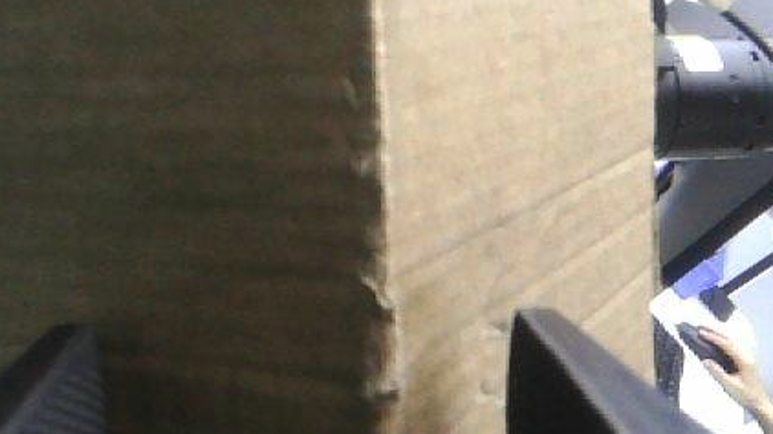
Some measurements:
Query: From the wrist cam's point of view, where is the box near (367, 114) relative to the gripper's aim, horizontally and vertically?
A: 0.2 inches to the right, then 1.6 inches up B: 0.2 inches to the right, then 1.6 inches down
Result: A: 0.2 inches to the right, then 1.6 inches up
